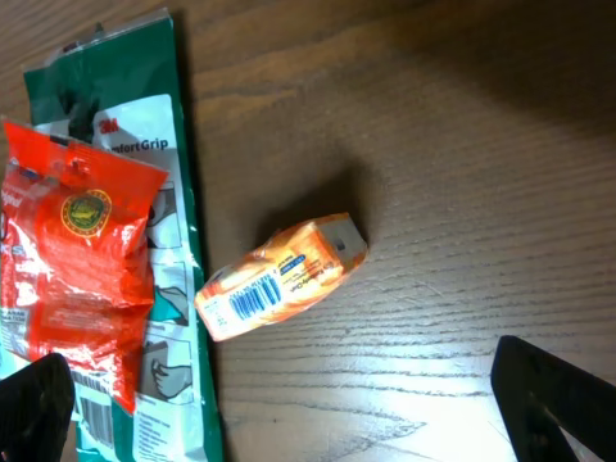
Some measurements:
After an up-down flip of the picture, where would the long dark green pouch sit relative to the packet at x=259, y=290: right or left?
Left

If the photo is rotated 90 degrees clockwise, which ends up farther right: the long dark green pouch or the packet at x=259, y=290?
The long dark green pouch

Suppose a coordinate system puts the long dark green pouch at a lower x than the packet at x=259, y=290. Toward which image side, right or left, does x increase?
Right

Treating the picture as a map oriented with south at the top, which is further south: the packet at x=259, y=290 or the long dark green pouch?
The long dark green pouch

